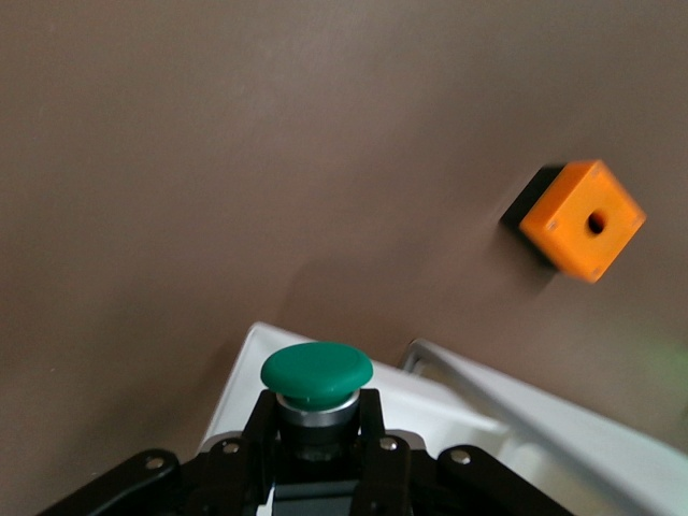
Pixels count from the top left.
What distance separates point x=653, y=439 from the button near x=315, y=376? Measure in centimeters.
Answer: I'd say 54.6 cm.
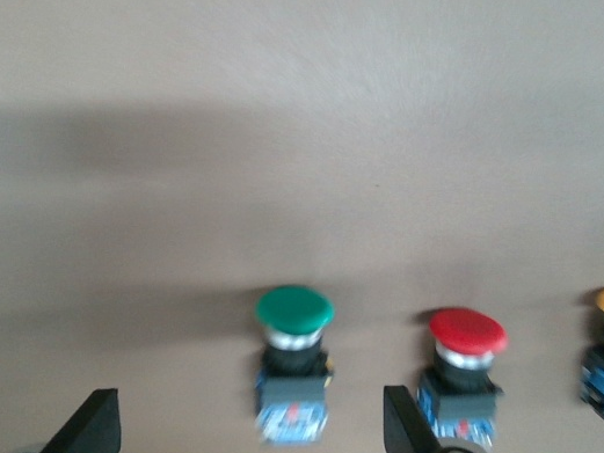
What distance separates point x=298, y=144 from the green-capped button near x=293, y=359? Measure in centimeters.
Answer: I'd say 10.5 cm.
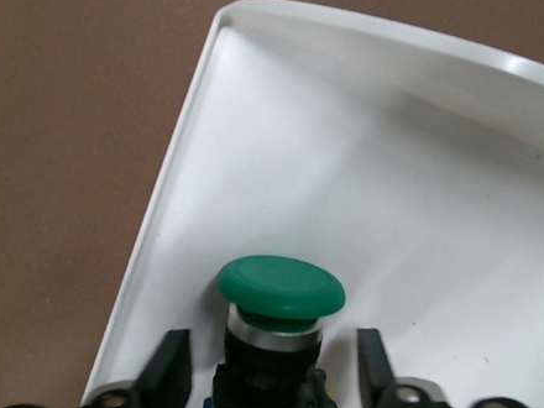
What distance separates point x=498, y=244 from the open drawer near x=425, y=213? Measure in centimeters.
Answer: I'd say 3.2 cm.
